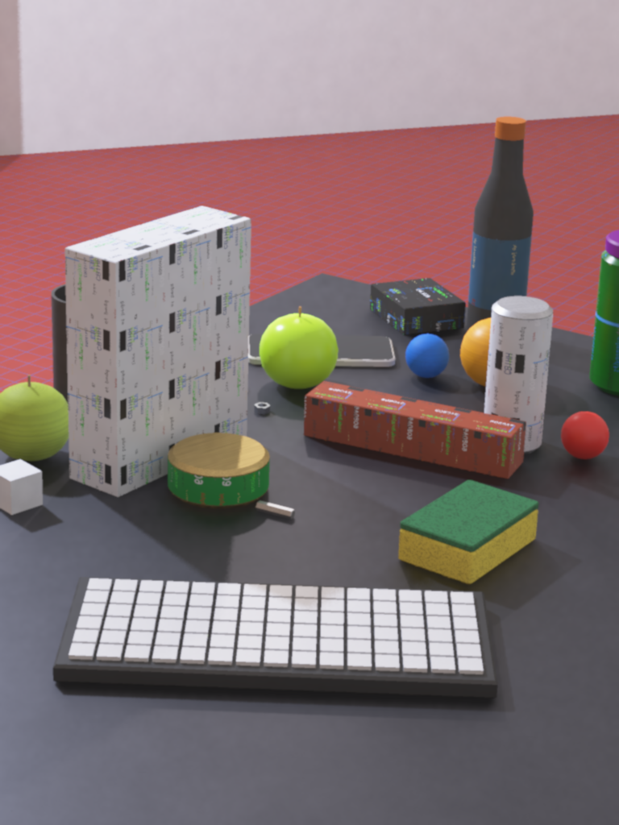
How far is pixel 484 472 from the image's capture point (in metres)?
1.56

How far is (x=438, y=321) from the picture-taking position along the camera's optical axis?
1888 millimetres

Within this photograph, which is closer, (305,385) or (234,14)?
(305,385)

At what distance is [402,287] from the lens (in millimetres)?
1931

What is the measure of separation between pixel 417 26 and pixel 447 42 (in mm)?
119

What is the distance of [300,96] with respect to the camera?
548.9cm

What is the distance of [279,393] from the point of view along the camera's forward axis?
171.7cm

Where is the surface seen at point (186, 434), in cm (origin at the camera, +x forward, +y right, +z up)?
(154.5, -10.6, -1.9)

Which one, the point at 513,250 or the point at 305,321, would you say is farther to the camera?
the point at 513,250

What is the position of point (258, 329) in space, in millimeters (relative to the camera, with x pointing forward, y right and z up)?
(1879, -53, 86)

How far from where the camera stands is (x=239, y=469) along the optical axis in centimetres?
147.0

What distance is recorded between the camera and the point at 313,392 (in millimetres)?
1615

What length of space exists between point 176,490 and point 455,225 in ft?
10.80

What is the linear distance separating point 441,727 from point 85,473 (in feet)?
1.49

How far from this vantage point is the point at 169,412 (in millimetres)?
1518

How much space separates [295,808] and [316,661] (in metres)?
0.15

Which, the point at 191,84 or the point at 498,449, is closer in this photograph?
the point at 498,449
